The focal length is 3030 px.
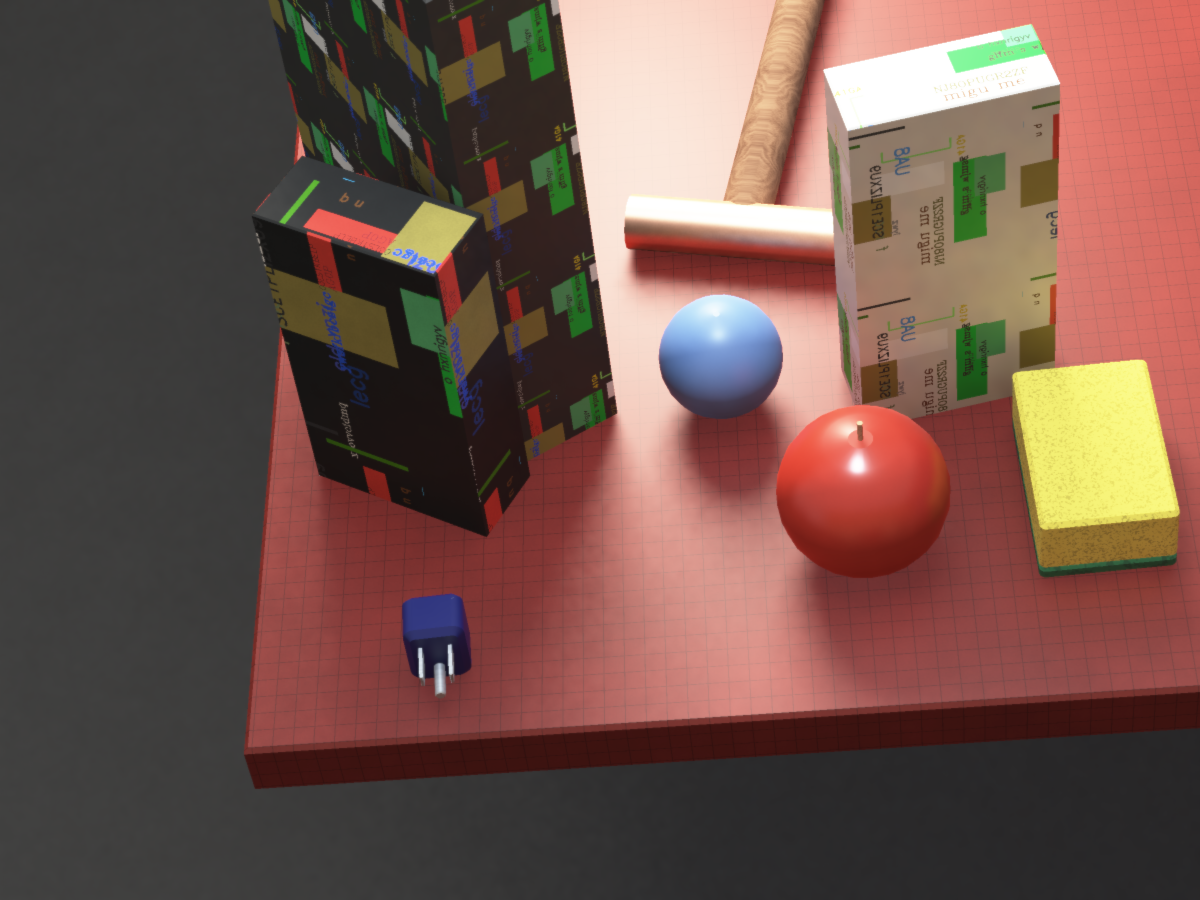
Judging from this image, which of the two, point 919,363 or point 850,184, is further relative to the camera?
point 919,363

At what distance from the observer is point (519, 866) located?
7.619 ft

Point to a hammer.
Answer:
(752,170)

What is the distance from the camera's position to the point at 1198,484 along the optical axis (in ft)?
4.412

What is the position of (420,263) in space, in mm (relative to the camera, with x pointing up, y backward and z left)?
(76, -1244, 74)

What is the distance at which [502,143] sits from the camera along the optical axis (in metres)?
1.253

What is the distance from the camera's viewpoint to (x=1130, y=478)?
1305 mm

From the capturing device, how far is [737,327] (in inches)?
53.57

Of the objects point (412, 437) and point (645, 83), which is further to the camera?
point (645, 83)

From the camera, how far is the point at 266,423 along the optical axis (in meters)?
2.652

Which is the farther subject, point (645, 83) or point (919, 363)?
point (645, 83)

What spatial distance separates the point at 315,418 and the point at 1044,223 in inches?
13.20

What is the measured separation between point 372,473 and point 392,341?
0.104 meters

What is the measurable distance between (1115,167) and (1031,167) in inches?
8.27

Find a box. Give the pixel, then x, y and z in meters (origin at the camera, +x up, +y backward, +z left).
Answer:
[395,342], at (0.046, -1.288, 0.087)

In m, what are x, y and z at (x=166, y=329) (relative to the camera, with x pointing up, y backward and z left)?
(0.109, -2.741, 0.392)

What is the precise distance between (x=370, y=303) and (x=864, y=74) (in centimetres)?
22.8

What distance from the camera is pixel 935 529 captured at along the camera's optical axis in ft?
4.264

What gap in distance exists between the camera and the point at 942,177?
4.189ft
